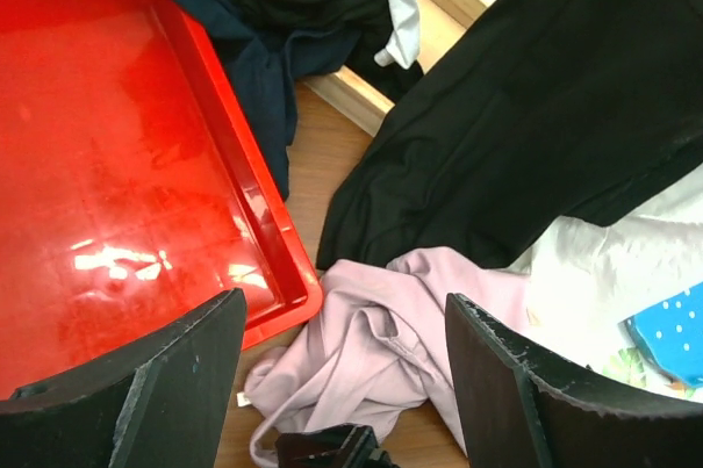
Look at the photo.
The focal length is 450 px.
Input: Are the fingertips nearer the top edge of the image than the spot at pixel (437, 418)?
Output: Yes
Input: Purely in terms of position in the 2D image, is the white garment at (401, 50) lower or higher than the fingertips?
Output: Higher
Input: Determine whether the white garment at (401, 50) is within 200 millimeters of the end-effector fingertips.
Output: No
